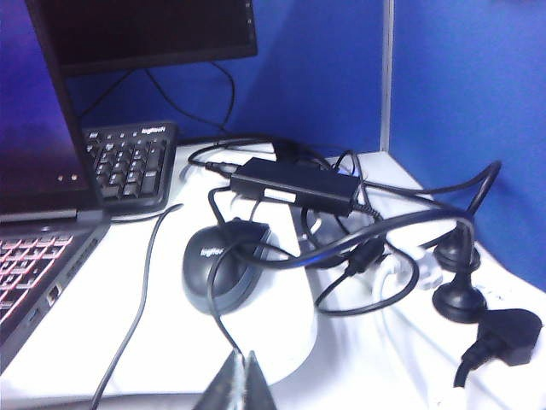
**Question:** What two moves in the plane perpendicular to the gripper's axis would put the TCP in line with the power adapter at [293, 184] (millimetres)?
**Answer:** To line the gripper up with the power adapter at [293, 184] in its own frame, it should move 19 millimetres right and 108 millimetres down.

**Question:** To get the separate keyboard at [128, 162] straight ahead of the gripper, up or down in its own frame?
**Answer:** In the gripper frame, the vertical direction toward the separate keyboard at [128, 162] is down.

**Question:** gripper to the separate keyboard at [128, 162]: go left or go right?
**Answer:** Measured against the claw, the separate keyboard at [128, 162] lies left.

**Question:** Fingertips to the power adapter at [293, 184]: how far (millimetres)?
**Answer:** The power adapter at [293, 184] is located 307 millimetres from the end effector's fingertips.

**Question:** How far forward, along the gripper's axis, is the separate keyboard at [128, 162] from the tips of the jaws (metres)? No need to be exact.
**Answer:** Measured along the approach axis, the fingertips are short of the separate keyboard at [128, 162] by 0.34 metres.

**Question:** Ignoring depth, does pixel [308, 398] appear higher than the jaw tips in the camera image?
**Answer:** No.

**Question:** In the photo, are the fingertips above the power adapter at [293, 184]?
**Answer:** No.

